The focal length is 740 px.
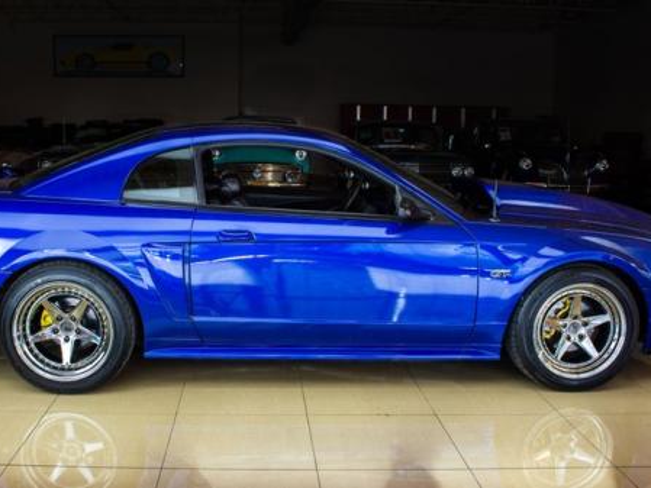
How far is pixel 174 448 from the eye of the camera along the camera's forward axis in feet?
10.7

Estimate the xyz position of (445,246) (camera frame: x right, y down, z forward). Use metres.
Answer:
(0.62, 0.01, 3.80)

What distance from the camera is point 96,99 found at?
2083cm

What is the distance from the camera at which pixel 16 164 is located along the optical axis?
9614 mm

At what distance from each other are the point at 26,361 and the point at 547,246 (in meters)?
2.77

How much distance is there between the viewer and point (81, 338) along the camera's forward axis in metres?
3.79

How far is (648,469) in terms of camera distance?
10.5 feet

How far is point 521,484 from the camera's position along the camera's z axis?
9.96 feet

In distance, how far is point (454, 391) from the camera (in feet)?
13.4

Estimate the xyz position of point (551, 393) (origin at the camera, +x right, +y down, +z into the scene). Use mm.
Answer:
(1237, 817, 4068)

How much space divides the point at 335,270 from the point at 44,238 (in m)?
1.48

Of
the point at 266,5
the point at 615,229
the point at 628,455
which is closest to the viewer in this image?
the point at 628,455

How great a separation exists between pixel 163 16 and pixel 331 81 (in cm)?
505

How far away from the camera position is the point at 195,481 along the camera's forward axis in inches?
116

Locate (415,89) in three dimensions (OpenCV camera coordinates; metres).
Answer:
(2.63, -4.54, 21.69)

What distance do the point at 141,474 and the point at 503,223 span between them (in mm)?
2202

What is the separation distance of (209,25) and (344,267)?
18.6 metres

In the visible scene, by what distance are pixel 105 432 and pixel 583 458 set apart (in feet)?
7.12

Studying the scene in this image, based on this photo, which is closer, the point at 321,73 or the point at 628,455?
the point at 628,455

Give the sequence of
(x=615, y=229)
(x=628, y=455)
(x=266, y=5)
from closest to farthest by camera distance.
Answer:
(x=628, y=455)
(x=615, y=229)
(x=266, y=5)

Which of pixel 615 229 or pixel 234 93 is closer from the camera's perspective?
pixel 615 229

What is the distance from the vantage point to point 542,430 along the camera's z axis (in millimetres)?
3571
